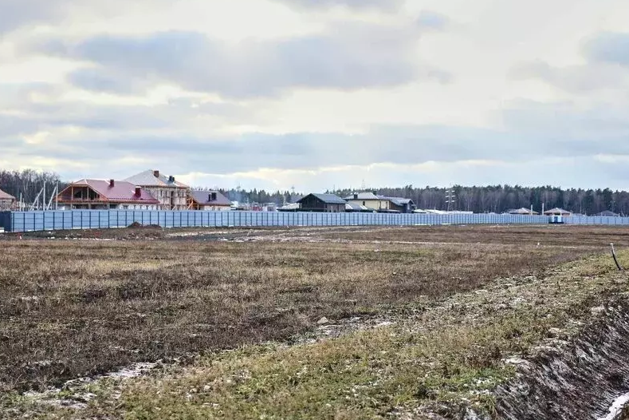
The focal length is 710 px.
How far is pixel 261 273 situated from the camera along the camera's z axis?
32.5 meters

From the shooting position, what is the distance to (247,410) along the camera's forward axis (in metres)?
10.4

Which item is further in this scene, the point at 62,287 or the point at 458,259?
the point at 458,259

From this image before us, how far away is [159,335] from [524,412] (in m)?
8.82

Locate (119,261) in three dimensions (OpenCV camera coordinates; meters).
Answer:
(-10.43, 2.74, 38.31)

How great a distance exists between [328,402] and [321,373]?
1881mm

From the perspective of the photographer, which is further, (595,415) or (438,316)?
(438,316)

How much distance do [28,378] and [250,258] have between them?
28963mm

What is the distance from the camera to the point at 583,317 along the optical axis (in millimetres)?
18784

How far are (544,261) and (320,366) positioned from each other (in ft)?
106

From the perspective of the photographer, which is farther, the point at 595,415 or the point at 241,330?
the point at 241,330

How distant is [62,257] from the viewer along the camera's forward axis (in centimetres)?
4019

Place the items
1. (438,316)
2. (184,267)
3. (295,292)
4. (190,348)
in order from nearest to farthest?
(190,348)
(438,316)
(295,292)
(184,267)

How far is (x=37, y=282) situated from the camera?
27431mm

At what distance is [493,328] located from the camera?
55.0 ft

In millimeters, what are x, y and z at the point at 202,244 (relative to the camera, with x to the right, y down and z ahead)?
(-8871, 2737, 56413)

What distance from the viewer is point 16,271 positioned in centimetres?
3142

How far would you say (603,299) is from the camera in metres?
22.0

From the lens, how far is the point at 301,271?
112ft

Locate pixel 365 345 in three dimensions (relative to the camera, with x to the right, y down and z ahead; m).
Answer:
(1.08, 2.85, 15.05)

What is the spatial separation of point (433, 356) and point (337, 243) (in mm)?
46101

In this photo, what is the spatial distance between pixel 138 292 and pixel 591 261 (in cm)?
2659

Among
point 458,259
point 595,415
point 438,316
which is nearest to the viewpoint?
point 595,415
